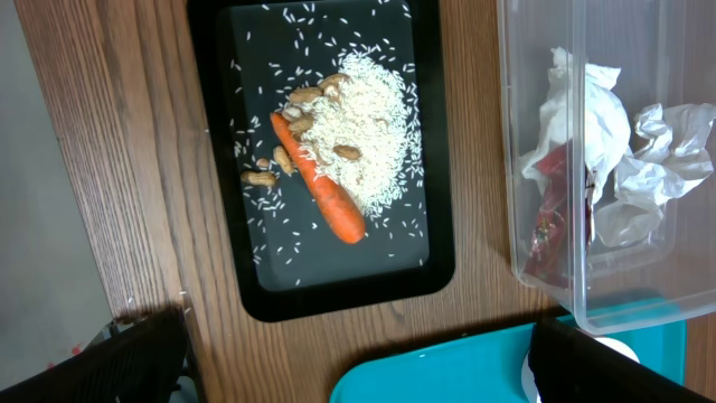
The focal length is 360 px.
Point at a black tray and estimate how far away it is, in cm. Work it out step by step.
Pixel: (339, 275)
Endpoints: (216, 161), (446, 146)
Size in pixels = sqrt((446 - 216)^2 + (161 - 146)^2) = 230 px
True size: about 20.4 cm
Depth = focal length * true size / size in pixels = 360 * 20.4 / 230 = 31.9 cm
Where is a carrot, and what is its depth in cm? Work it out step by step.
Pixel: (341, 214)
Endpoints: (274, 113), (358, 240)
Size in pixels = sqrt((358 - 274)^2 + (240 - 113)^2) = 152 px
True size: about 12.8 cm
Depth = focal length * true size / size in pixels = 360 * 12.8 / 152 = 30.3 cm
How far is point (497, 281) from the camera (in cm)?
37.7
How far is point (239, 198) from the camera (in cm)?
31.4
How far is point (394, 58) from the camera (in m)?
0.32
